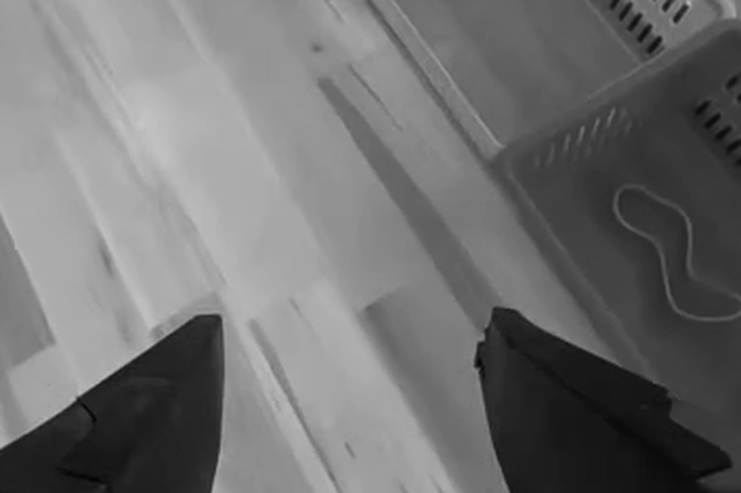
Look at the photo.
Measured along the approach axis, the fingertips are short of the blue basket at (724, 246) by 18 centimetres.
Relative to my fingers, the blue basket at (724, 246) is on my right.
